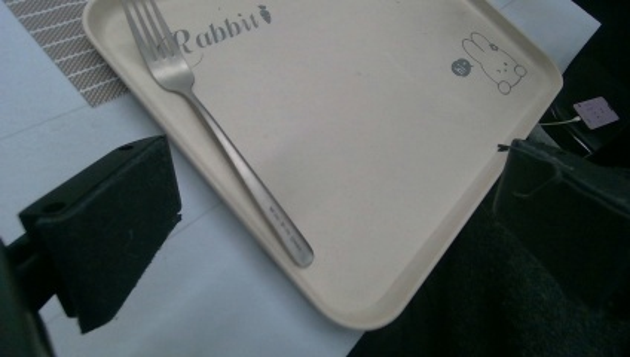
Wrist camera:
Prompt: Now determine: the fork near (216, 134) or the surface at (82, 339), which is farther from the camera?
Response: The fork near (216, 134)

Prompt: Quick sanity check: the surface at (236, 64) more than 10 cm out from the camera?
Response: Yes

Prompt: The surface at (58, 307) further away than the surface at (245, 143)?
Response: No

